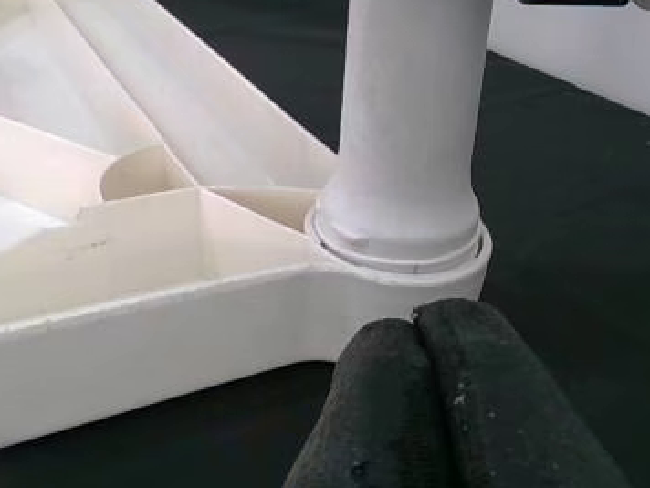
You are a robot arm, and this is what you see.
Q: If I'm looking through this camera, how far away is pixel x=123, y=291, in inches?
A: About 8 in.
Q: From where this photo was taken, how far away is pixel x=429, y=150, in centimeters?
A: Its depth is about 20 cm.
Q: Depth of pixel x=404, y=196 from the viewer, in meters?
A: Roughly 0.20 m.
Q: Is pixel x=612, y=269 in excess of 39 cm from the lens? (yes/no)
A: No
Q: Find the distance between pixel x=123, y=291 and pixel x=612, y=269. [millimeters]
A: The distance is about 194 mm.
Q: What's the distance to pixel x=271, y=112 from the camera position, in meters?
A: Looks like 0.29 m.
